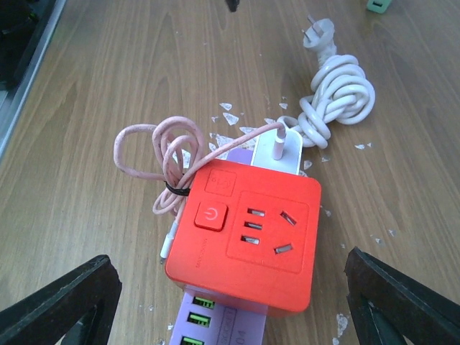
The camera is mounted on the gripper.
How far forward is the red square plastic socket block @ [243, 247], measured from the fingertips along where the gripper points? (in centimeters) About 1.9 centimeters.
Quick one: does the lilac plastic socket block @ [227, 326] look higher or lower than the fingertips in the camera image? The lilac plastic socket block @ [227, 326] is lower in the camera image.
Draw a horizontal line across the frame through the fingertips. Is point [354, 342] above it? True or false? False.
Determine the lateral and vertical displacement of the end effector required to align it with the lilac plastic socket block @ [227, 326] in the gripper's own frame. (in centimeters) Shift 0.2 centimeters to the left and 6.5 centimeters down.
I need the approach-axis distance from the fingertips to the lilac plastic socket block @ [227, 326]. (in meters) Something like 0.025 meters.
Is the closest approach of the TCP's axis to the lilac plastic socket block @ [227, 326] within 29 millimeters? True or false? false
